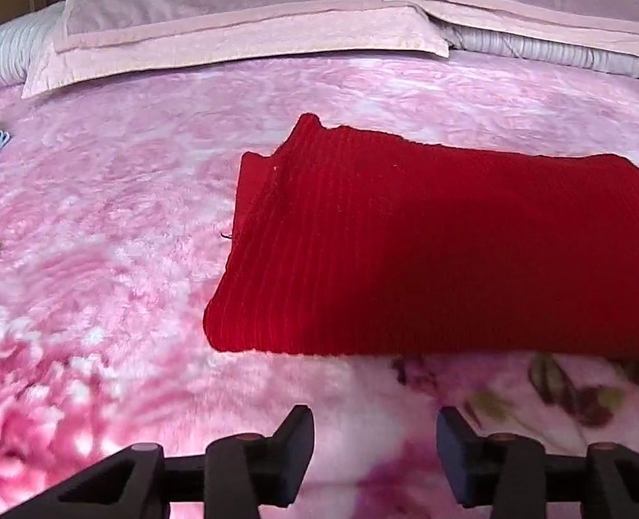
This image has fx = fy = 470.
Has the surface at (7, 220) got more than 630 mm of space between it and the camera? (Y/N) N
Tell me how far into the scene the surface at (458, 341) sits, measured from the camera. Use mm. Around 228 mm.
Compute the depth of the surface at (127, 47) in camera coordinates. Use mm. I'd say 699 mm.
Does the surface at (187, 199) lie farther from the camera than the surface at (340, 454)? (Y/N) Y
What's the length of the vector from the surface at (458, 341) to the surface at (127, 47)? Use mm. roughly 735 mm
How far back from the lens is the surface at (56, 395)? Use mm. Roughly 226 mm.
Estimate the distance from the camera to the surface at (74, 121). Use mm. It's roughly 591 mm from the lens.
